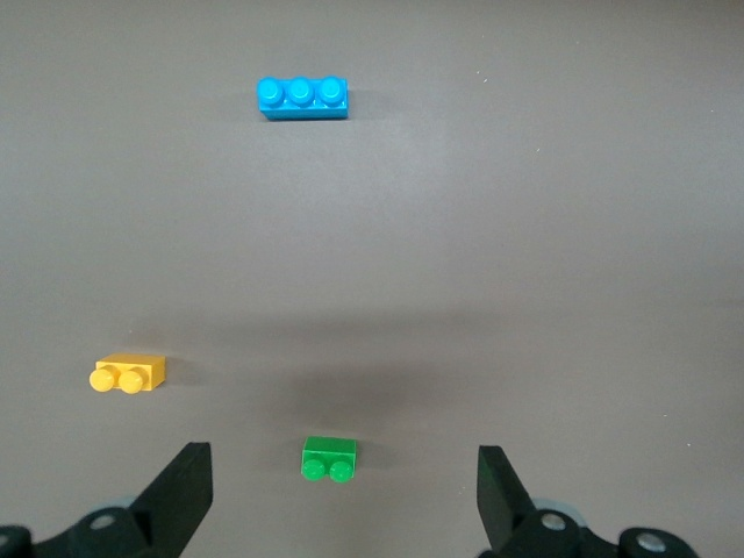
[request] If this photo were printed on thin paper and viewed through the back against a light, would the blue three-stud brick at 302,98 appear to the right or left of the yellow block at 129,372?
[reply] left
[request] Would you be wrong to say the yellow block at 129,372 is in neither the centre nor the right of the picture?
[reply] no
